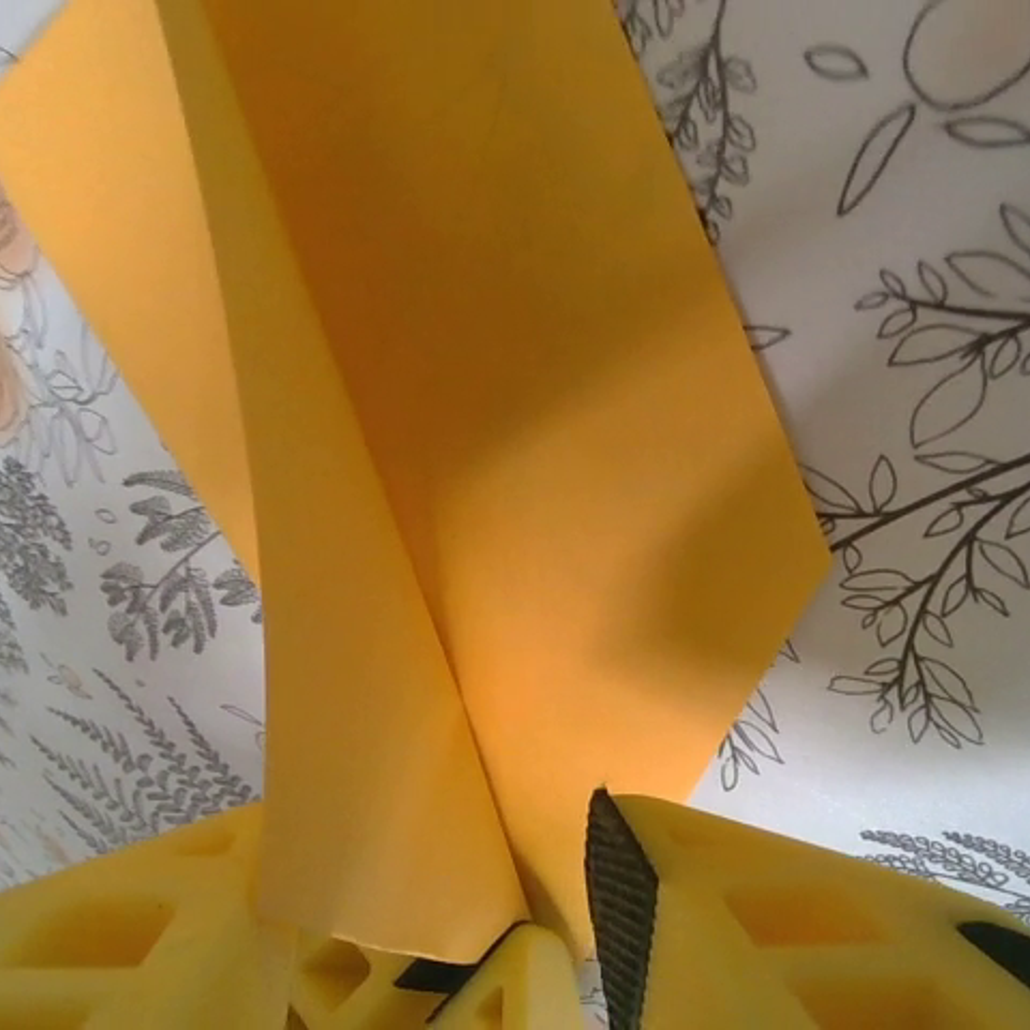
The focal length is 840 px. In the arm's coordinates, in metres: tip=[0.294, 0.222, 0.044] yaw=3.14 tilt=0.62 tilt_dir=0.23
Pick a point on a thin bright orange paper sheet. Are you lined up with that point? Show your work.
Thin bright orange paper sheet: at (378, 245)
Spot straight below the gripper: (569, 679)
Error right in the image ≈ -0.029 m
Error up in the image ≈ 0.054 m
Image right, in the arm's axes = (cos(yaw), sin(yaw)) = (cos(3.14), sin(3.14)) = (-1.000, 0.002)
Image up, in the arm's axes = (-sin(yaw), cos(yaw)) = (-0.002, -1.000)
Move = error right × image right + error up × image up = -0.029 × (-1.000, 0.002) + 0.054 × (-0.002, -1.000) = (0.029, -0.054) m
Goal = tip + move = (0.294, 0.222) + (0.029, -0.054) = (0.323, 0.168) m
Length of the move = √(0.029² + (-0.054)²) = 0.061 m
Lined up (within 0.02 m)? 0.061 ≥ 0.02, so no
